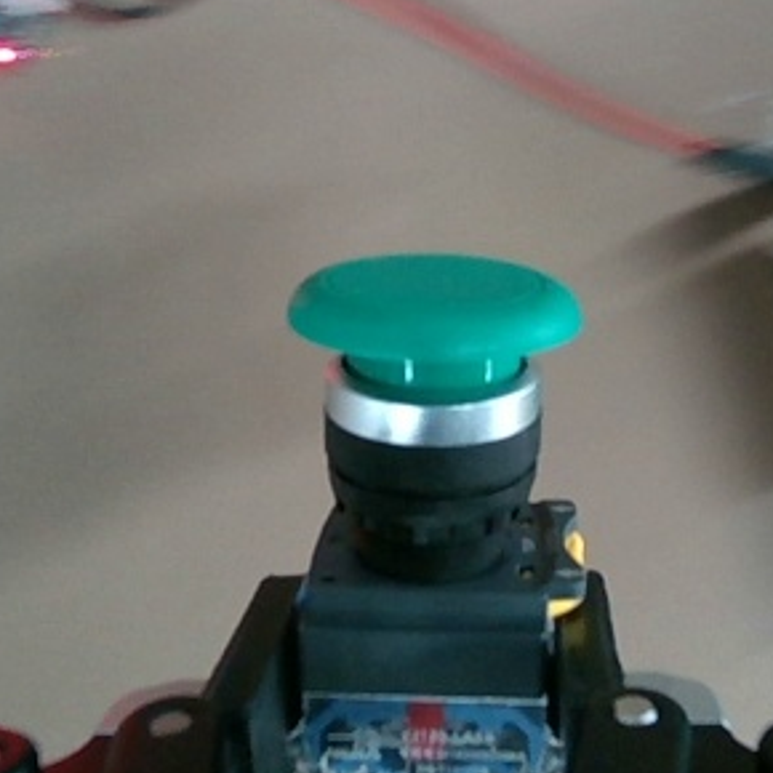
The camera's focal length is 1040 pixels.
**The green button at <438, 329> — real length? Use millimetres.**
37

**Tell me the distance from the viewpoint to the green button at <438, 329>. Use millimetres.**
127

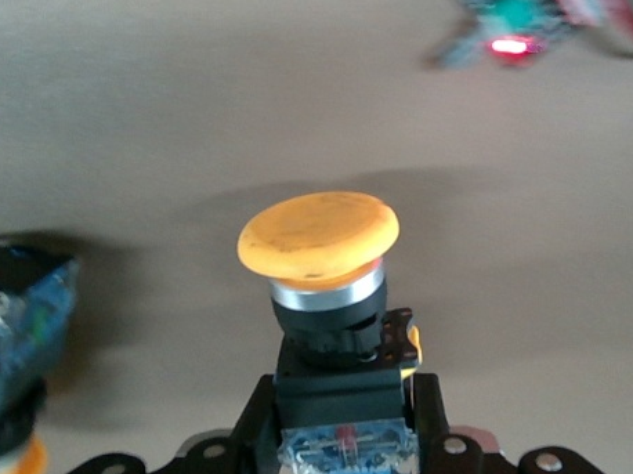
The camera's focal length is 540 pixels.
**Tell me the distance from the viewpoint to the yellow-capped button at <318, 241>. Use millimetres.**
124

